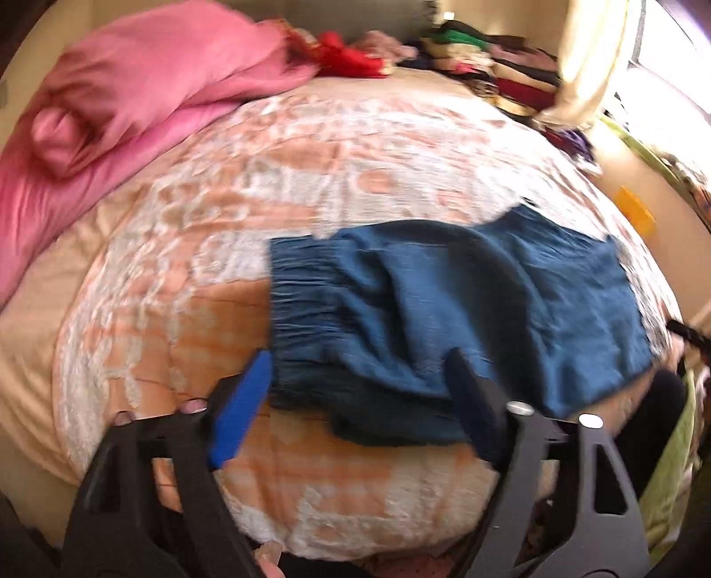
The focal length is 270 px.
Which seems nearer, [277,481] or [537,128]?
[277,481]

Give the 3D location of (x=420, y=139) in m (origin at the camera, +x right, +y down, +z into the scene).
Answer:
(0.109, -0.239, 0.400)

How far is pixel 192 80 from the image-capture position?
273mm

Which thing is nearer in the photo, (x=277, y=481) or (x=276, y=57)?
(x=277, y=481)

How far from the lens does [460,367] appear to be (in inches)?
3.70

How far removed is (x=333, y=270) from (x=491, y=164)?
1.292 feet

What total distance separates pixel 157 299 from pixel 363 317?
168mm

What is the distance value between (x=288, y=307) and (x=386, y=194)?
0.199 metres

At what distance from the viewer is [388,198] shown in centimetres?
28.8

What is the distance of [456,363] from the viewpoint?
0.319ft

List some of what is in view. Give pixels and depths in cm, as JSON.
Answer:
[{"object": "pants", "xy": [467, 320], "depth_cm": 17.8}, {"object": "blanket", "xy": [221, 213], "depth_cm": 25.5}]

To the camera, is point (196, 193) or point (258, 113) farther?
point (258, 113)

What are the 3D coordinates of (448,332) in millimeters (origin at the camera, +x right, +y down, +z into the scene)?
(58, 30, 160)

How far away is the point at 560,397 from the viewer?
0.162 meters

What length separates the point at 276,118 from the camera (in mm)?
412

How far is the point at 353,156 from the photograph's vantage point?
13.17 inches

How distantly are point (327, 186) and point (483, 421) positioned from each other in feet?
0.920

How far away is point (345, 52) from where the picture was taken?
72.6 centimetres
